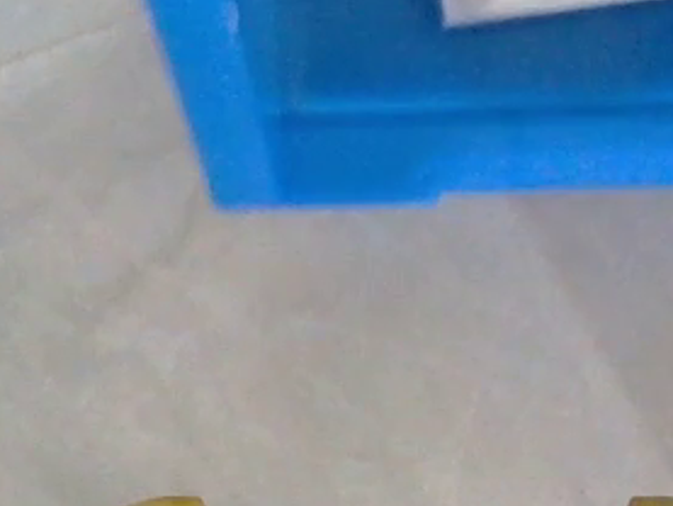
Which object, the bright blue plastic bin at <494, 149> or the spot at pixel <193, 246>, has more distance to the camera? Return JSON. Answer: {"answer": "spot at pixel <193, 246>"}
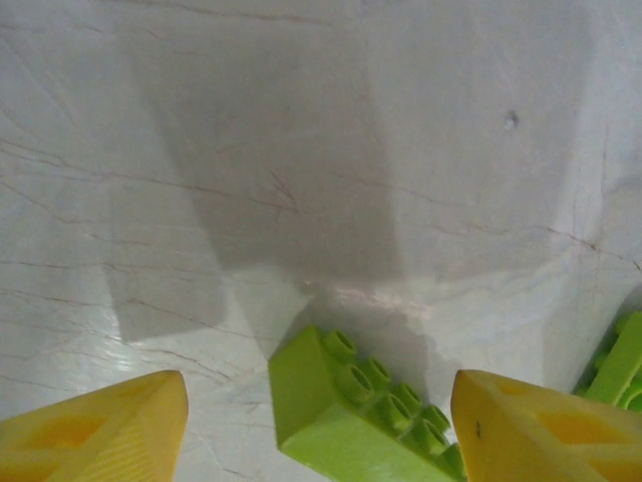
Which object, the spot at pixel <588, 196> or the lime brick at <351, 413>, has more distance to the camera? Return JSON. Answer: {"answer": "spot at pixel <588, 196>"}
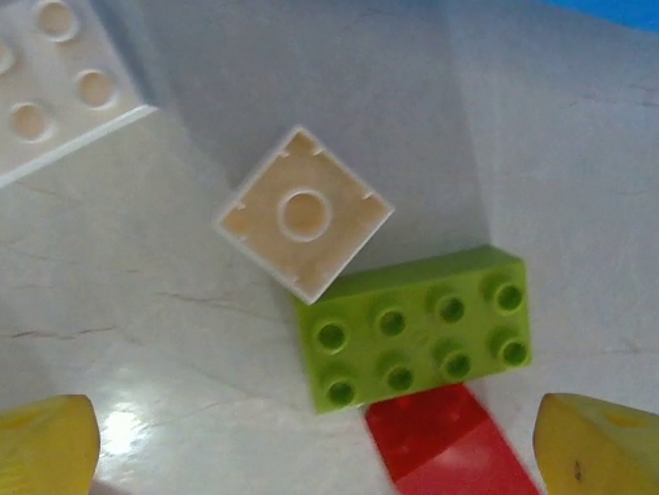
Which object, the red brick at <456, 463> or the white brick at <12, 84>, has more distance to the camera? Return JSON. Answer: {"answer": "red brick"}
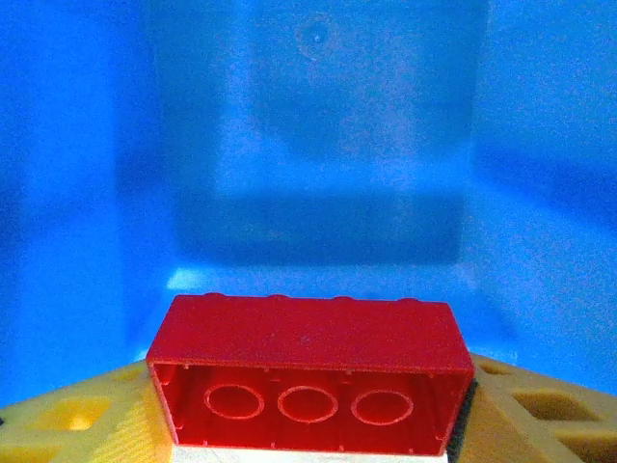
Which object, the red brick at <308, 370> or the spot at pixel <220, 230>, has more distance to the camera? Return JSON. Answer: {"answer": "spot at pixel <220, 230>"}
